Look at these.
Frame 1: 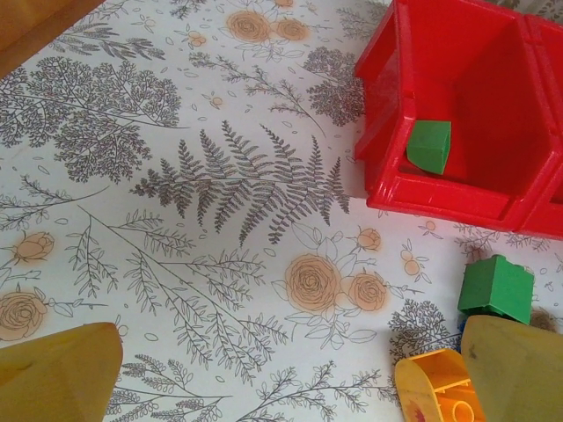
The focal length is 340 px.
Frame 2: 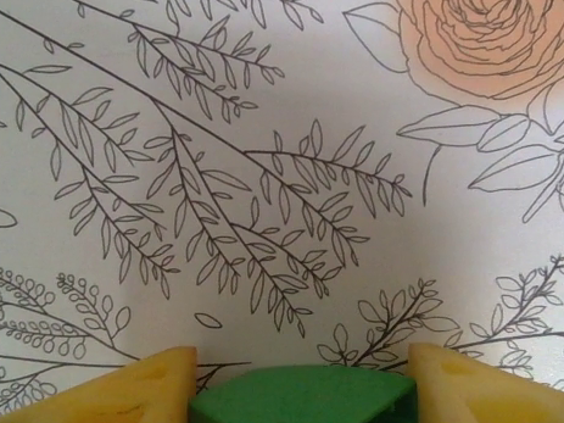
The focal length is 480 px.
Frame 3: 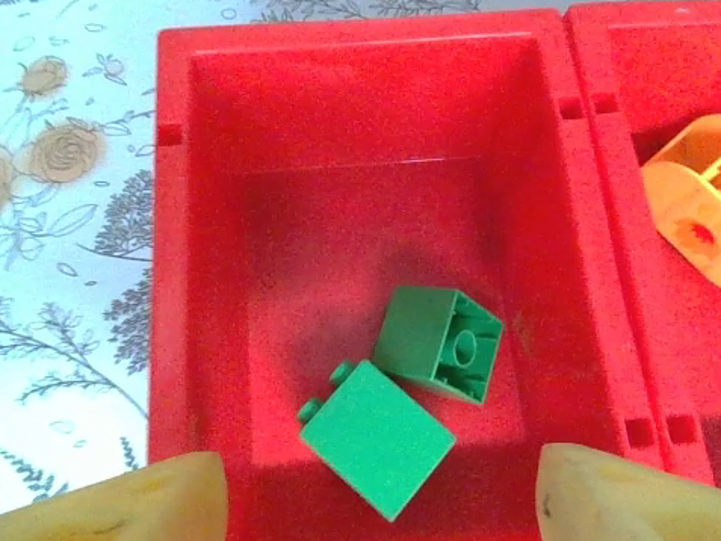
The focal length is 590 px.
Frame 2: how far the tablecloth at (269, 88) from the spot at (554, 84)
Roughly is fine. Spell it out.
fifty-five millimetres
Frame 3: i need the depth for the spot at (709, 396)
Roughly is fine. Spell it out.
two hundred sixteen millimetres
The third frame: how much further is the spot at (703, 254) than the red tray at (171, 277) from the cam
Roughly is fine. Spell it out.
sixty-seven millimetres
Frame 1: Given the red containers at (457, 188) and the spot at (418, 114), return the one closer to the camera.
the red containers at (457, 188)
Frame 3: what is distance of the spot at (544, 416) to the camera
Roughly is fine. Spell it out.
one hundred ninety-one millimetres
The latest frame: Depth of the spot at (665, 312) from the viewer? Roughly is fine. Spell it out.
one hundred forty-seven millimetres
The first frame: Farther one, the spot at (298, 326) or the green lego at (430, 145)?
the green lego at (430, 145)
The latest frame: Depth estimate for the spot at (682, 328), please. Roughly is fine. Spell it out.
two hundred twenty-three millimetres
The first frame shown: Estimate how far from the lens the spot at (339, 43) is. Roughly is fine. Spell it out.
three hundred thirty-five millimetres
